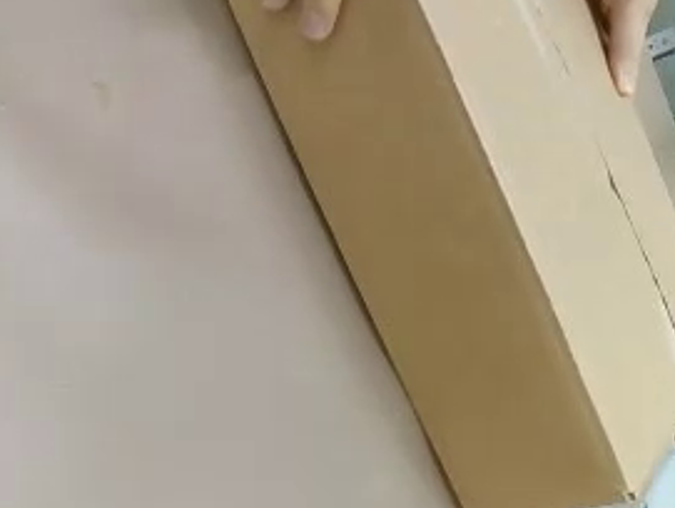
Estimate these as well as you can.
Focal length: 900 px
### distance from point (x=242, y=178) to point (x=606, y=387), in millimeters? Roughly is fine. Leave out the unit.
207

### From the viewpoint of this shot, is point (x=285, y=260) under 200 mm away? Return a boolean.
false

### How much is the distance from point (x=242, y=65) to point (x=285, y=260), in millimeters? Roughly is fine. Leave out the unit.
103

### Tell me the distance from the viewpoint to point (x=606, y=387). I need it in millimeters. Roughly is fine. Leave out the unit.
433

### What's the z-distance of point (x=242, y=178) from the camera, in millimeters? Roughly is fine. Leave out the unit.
436

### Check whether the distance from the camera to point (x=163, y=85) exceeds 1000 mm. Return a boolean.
false

